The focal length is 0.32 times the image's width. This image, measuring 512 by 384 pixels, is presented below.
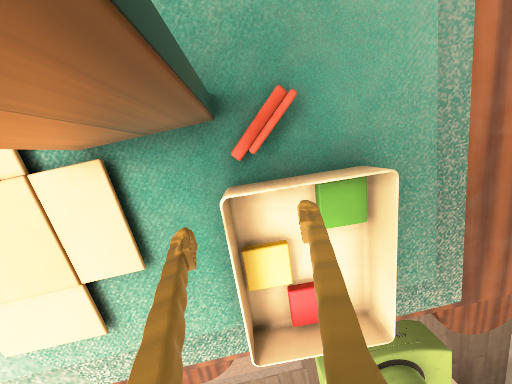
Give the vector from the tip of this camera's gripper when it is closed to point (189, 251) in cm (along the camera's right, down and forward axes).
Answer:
(-4.0, 1.2, -4.0)

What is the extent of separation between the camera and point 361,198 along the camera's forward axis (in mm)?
216

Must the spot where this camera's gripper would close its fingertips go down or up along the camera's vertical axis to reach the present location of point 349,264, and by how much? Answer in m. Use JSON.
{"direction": "down", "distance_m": 0.070}

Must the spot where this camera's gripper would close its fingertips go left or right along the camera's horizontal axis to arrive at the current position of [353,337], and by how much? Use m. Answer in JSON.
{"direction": "right", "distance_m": 0.037}

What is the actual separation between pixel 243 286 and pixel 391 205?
19.7 cm

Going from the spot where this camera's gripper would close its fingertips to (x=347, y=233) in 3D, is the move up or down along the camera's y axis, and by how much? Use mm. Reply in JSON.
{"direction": "down", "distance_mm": 24}

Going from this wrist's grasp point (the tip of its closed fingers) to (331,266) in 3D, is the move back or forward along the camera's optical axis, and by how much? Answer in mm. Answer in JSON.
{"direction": "back", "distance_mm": 88}

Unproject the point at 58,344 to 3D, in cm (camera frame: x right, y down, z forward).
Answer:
(-26.3, 20.3, 24.0)

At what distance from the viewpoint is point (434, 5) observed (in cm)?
19.2

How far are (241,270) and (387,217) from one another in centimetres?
18.5

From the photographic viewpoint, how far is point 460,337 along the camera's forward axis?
1.63 metres

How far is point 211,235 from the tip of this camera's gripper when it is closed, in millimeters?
84

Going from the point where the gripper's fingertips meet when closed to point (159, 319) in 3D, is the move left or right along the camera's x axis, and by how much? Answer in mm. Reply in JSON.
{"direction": "left", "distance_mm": 31}

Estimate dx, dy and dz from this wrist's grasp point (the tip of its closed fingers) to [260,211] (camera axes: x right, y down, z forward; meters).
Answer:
(0.014, -0.007, 0.057)

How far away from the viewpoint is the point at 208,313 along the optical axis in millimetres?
259

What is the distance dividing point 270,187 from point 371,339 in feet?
0.79

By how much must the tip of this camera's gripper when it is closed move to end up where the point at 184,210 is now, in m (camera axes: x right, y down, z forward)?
(-0.081, -0.009, 0.054)

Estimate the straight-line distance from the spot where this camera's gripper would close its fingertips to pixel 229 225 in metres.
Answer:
0.03

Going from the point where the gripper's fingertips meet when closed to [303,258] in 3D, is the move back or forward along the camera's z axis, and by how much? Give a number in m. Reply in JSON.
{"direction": "forward", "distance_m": 0.074}

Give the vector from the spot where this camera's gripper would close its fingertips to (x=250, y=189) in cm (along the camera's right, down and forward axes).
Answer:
(0.3, -3.4, 1.3)
